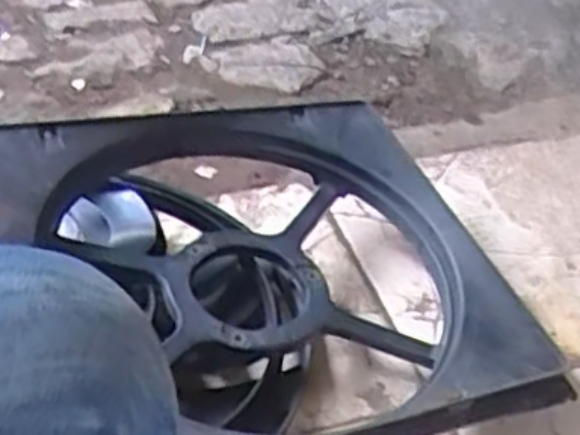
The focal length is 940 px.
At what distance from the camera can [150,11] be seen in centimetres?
155.1

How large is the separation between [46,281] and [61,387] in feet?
0.12

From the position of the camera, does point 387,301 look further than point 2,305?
Yes

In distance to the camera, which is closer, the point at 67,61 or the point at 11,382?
the point at 11,382

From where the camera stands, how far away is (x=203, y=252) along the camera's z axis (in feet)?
3.13

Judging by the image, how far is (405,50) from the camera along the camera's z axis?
58.58 inches

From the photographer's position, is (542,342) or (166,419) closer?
(166,419)

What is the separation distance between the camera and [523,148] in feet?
4.11

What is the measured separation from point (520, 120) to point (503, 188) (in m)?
0.14

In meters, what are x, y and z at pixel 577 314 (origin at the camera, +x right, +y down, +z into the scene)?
(0.306, 0.104, 0.983)

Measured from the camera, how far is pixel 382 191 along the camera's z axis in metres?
1.01

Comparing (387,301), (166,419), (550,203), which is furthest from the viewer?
(550,203)

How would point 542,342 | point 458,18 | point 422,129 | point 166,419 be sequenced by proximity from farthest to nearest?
point 458,18 → point 422,129 → point 542,342 → point 166,419

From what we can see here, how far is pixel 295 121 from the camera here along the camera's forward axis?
3.427 ft

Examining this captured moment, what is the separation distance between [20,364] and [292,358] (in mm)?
647

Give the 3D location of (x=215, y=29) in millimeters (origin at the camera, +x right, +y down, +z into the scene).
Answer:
(-121, -306, 1521)

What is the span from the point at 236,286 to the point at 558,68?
0.71 metres

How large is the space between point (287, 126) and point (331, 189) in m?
0.09

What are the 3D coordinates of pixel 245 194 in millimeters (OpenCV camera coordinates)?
(-55, -29, 1167)

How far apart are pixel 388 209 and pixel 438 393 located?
26.0 cm

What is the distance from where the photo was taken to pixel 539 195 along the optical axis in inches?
46.47

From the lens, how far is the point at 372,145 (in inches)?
40.58

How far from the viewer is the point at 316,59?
1.47 m
